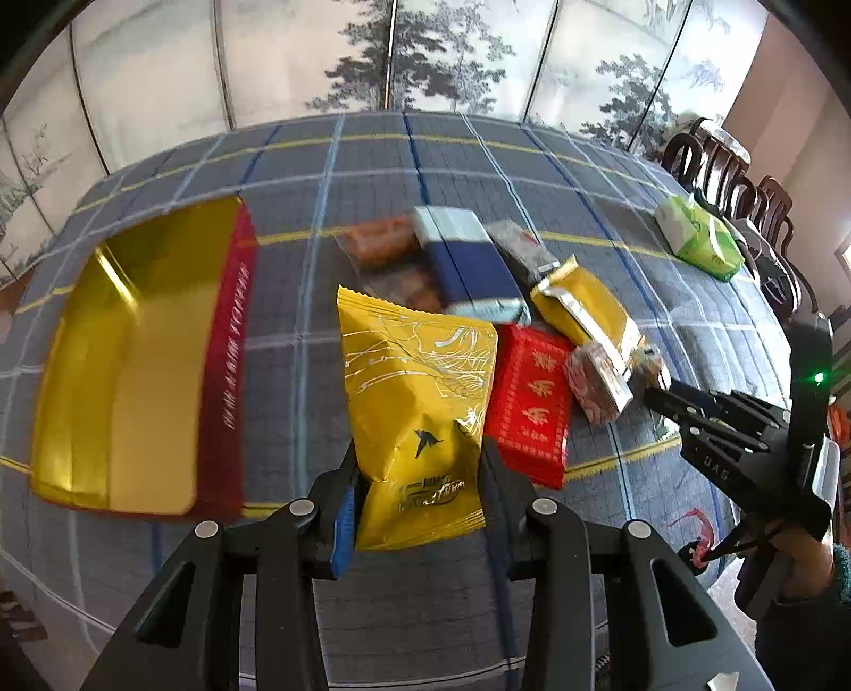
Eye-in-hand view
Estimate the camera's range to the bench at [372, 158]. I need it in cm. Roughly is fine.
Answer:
33cm
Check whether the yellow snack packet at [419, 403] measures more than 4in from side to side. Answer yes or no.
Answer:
no
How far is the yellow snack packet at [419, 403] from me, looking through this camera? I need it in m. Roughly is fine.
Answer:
0.09m
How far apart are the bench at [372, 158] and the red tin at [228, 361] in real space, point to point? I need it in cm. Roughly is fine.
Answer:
29cm
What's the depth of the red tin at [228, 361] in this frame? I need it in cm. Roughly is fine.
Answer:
17cm
